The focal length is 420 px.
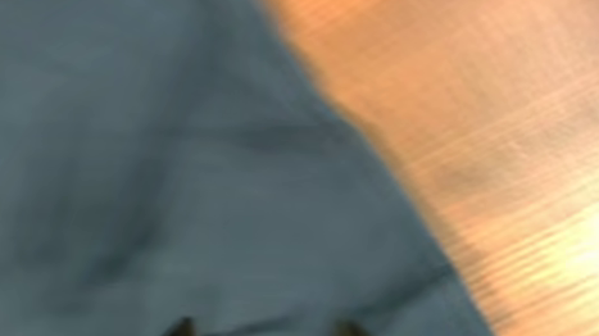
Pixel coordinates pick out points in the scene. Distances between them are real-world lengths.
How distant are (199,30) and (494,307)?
0.19m

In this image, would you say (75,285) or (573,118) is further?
(75,285)

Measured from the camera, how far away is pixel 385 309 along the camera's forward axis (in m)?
0.20

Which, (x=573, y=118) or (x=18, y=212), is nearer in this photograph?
(x=573, y=118)

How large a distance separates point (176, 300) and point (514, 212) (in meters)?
0.17

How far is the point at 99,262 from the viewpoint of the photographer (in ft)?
0.68

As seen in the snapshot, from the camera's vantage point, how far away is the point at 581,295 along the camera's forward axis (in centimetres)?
19.4

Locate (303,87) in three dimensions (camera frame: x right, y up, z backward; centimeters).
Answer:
(0.1, 3.6, -19.1)

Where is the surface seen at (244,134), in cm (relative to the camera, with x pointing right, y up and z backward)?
(-2.6, 1.6, -19.5)

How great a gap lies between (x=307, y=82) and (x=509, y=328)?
5.88 inches

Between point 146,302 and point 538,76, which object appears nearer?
point 538,76

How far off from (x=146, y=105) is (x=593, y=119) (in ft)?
0.65

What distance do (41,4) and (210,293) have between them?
0.532 ft

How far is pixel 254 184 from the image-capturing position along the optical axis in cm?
19.8

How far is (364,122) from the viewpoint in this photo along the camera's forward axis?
0.19 meters

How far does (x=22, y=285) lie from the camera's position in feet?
0.69

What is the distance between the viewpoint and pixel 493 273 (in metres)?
0.20

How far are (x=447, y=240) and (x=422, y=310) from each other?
0.119ft

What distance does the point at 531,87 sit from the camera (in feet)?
0.61

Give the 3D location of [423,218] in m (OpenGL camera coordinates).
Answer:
(0.057, -0.024, -0.194)

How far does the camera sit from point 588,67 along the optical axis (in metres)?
0.18
